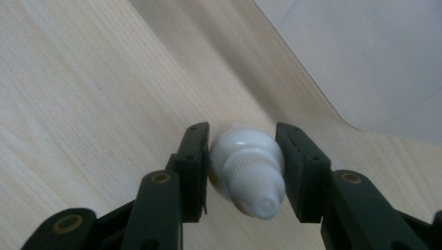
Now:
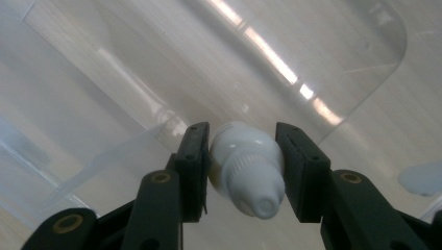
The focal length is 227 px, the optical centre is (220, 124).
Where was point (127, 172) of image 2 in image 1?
[230, 70]
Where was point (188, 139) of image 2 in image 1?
on the gripper
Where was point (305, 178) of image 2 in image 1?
on the gripper
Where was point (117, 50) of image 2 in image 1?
out of view
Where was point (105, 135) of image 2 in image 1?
[212, 16]
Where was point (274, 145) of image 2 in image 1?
moved
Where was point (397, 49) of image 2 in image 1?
out of view
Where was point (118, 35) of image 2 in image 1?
out of view
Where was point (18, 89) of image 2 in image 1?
out of view
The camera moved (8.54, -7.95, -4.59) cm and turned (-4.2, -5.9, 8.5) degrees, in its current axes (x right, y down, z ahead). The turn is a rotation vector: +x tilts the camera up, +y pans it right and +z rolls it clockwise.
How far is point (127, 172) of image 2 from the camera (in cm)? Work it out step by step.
Match in image 1: (230, 70)
Lens distortion: small
With the camera's turn undone = (230, 70) rotated by (4.2, 5.9, -8.5) degrees = (244, 49)
Shift in y = 49 − 172 = -123 px
Pixels from centre = 49 − 124 = -75 px
Depth = (focal length × move down − pixels from centre × move ahead) ÷ shift = (227 × (-7.95) − (-75) × (-4.59)) ÷ (-123) = (-1804.65 − 344.25) ÷ (-123) = -2148.9 ÷ (-123) = 17.5 cm
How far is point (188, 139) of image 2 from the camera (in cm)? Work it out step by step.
Match in image 1: it moves with the camera, so can't triangulate
Depth ≈ 9.0 cm
